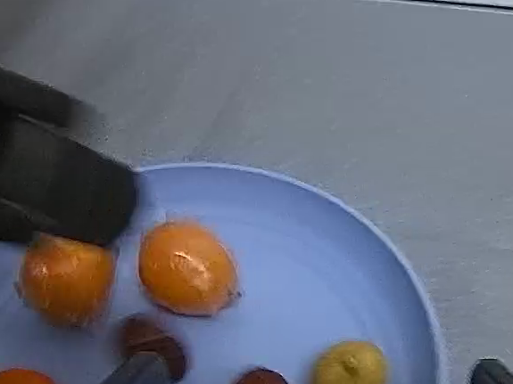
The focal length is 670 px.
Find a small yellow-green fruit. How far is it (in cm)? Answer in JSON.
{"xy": [348, 379], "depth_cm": 22.3}
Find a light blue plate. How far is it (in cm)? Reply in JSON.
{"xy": [323, 275], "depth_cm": 26.5}
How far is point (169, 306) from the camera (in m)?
0.254
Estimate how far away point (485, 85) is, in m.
0.370
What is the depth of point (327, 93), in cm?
37.0
